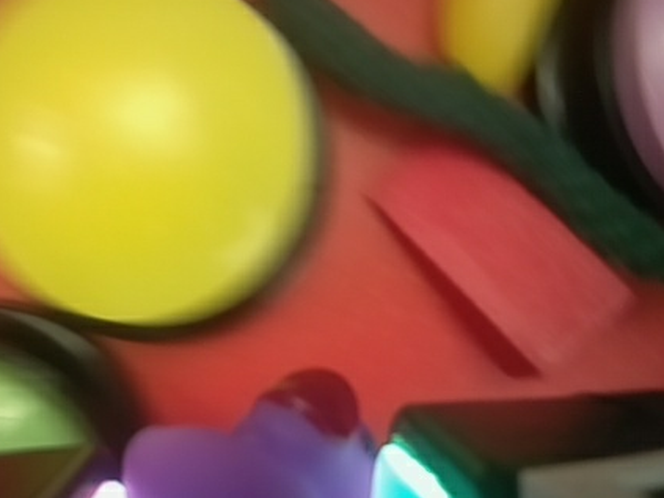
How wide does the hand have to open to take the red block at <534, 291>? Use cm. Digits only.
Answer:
3.1
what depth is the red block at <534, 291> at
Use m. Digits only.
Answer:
0.119
